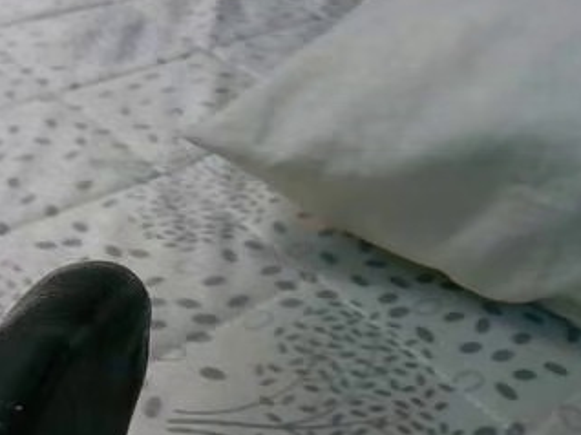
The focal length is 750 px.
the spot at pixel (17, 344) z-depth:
0.075 metres.
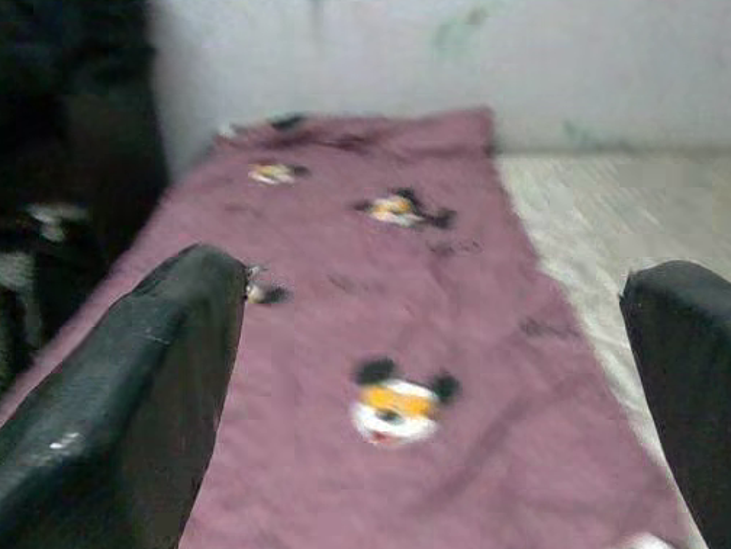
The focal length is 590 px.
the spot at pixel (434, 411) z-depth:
0.625 metres.
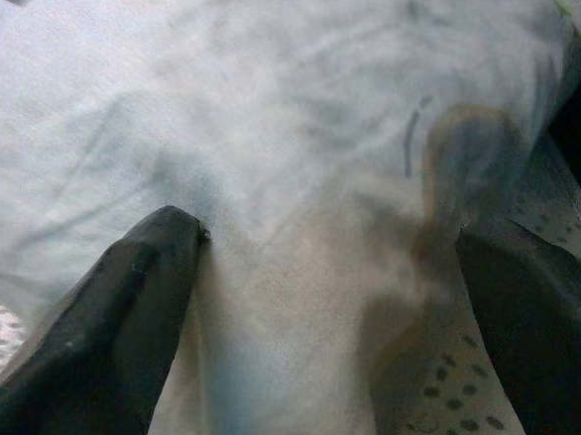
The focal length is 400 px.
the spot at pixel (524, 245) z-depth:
0.078 metres.
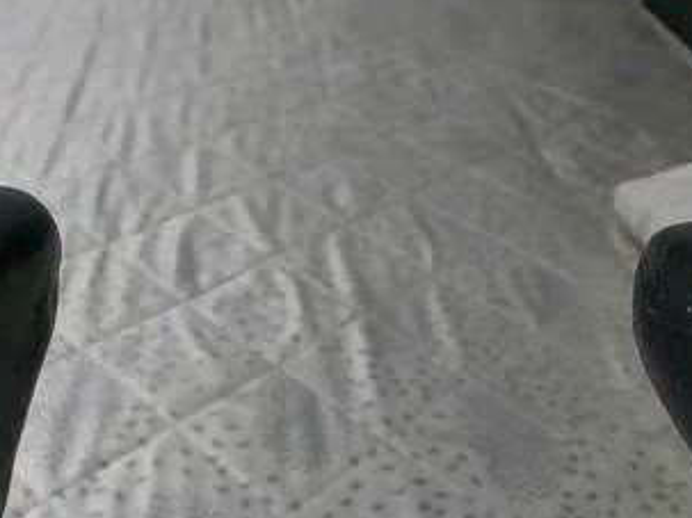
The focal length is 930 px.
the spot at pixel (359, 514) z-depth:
0.570 metres.
